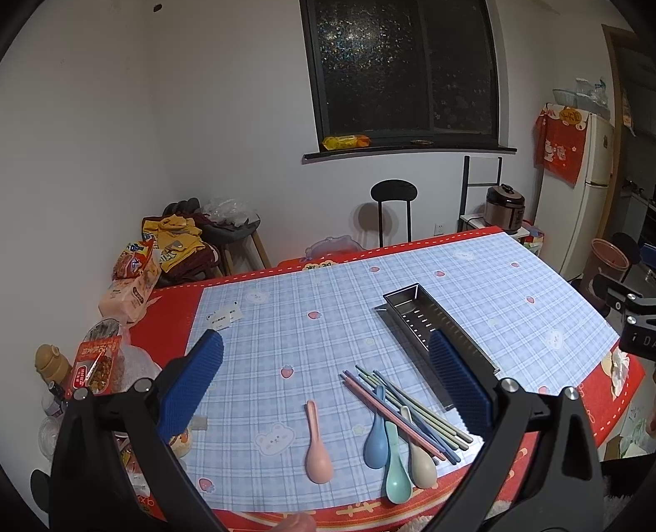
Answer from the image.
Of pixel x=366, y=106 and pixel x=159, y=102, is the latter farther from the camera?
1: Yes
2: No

2

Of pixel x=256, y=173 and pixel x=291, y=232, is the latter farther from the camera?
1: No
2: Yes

2

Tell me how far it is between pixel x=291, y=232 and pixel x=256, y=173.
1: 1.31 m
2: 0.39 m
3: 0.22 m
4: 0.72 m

2

